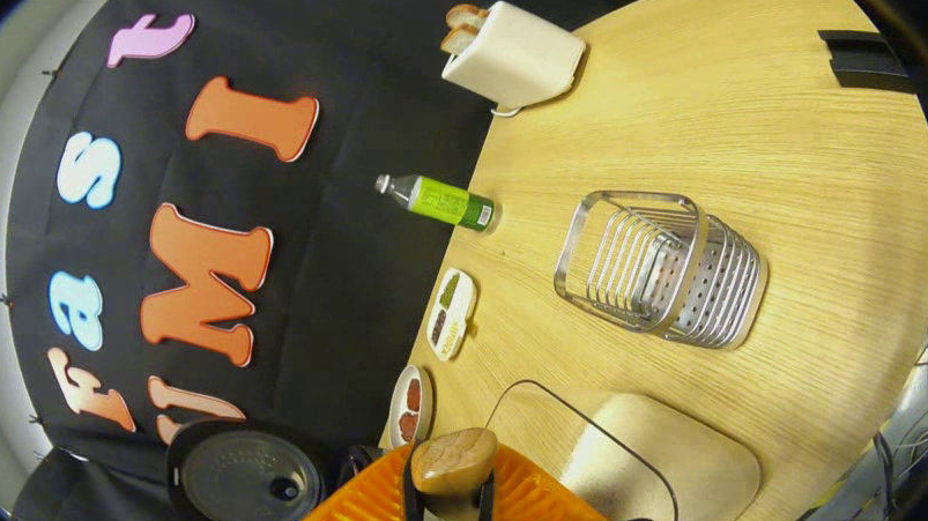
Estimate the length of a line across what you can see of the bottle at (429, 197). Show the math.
True size ≈ 17.6 cm
Edges: (376, 181), (493, 217)
Apparent size = sqrt((493 - 376)^2 + (217 - 181)^2) = 122 px
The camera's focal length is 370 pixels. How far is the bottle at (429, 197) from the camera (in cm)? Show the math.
Depth = focal length * true size / apparent size = 370 * 17.6 / 122 = 53.4 cm
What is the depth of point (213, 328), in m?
0.695
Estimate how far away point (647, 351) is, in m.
0.218
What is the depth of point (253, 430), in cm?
38.8
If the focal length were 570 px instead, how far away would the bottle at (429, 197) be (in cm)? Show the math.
Depth = focal length * true size / apparent size = 570 * 17.6 / 122 = 82.2 cm
